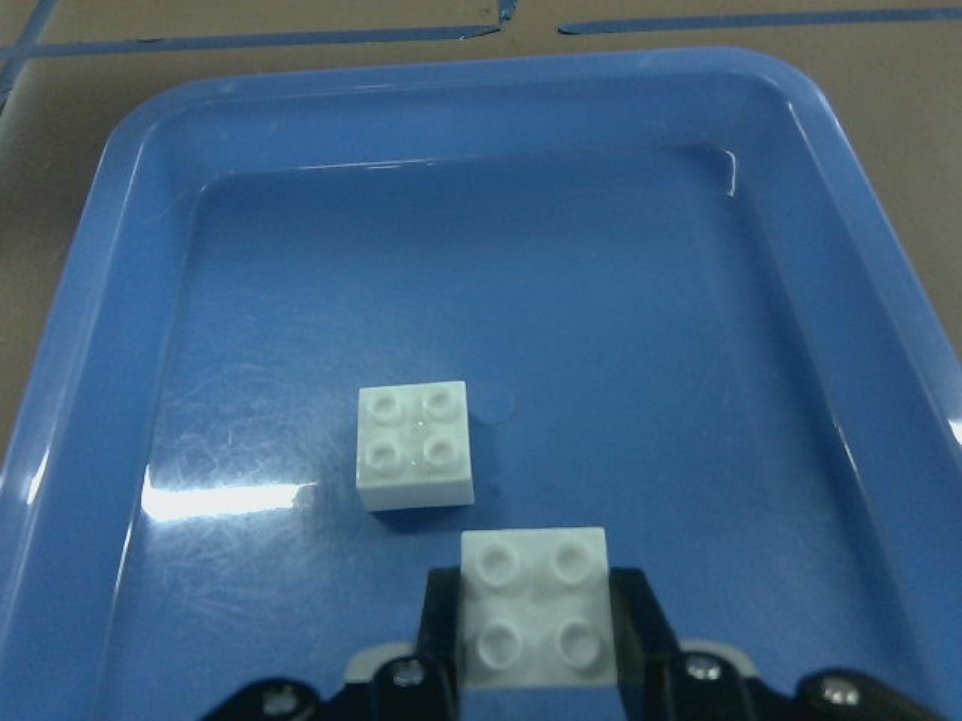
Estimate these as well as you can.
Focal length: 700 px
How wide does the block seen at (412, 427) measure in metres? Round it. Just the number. 0.03
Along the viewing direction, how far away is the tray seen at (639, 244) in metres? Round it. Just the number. 0.26
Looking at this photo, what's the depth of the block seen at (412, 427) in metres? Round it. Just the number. 0.20
